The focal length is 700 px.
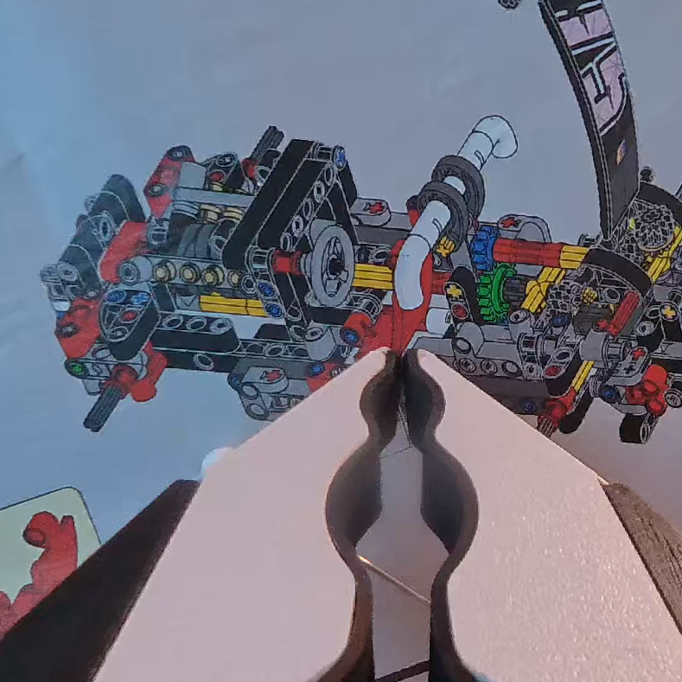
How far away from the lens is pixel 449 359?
0.156m

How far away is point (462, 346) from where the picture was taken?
6.13 inches

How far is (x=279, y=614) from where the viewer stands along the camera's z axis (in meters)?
0.075

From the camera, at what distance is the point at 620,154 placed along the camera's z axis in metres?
0.155

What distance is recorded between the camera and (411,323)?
0.155 m
